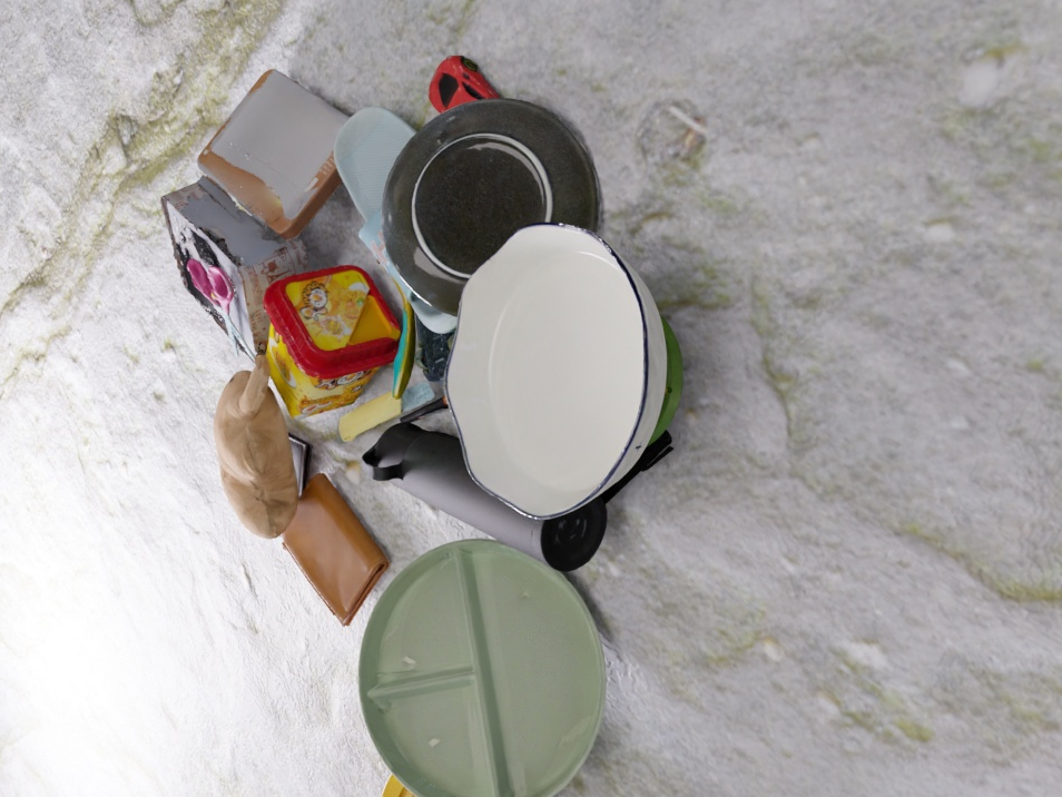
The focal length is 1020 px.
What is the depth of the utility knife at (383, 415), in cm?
98.4
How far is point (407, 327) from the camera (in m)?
0.918
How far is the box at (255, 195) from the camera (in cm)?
104.0
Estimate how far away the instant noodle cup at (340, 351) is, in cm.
99.2
